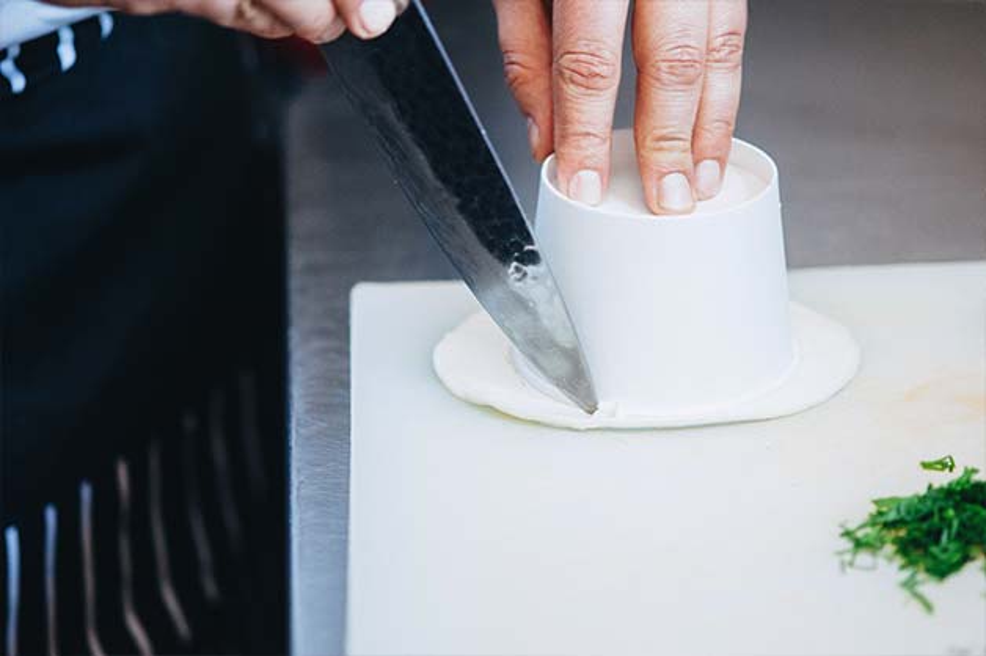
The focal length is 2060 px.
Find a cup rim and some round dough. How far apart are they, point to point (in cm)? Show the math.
Cup rim: at (669, 217), depth ≈ 62.2 cm
Round dough: at (518, 397), depth ≈ 65.2 cm
Gap across the image ≈ 7.2 cm
Depth gap = 65.2 − 62.2 = 3.0 cm
Straight-line distance = √(gap across the image² + depth gap²) = √(7.2² + 3.0²) = 7.8 cm
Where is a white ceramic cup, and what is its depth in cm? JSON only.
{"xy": [672, 287], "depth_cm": 62.3}
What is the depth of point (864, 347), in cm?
68.0
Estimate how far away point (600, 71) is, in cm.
64.8
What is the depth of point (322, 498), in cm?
63.9
